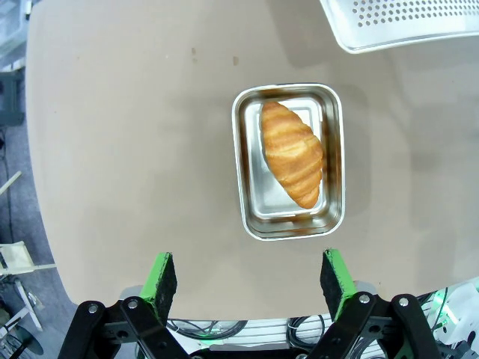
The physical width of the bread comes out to 2.8 inches.
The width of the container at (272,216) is 5.3 inches.
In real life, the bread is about 4.8 inches long.
